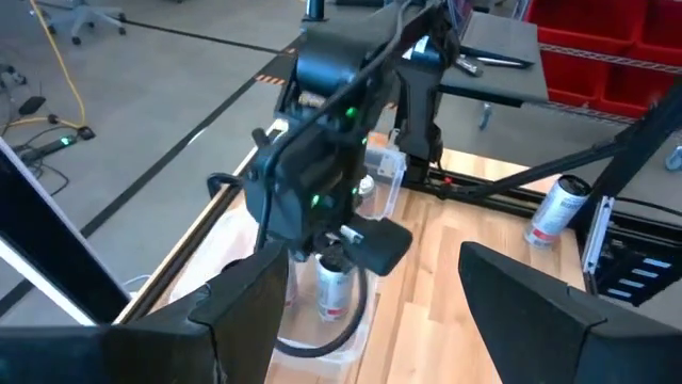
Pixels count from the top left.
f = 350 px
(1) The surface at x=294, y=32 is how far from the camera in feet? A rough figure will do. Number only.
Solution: 12
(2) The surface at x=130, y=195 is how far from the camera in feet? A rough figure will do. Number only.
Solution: 6
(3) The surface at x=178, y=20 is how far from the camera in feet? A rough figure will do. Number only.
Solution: 12
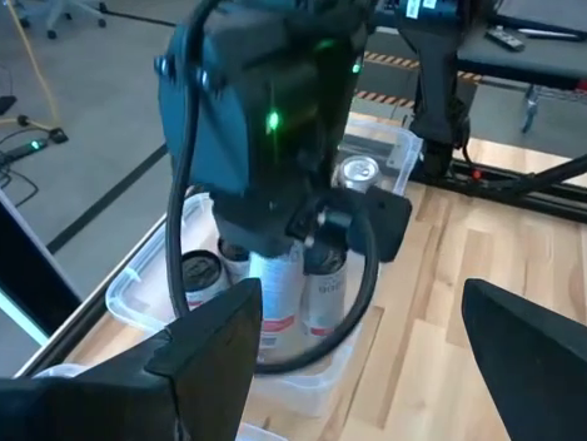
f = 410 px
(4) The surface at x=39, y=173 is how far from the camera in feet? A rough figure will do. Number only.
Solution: 7
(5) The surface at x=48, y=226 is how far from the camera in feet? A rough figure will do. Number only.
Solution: 6
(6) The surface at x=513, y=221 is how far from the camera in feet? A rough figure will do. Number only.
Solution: 2
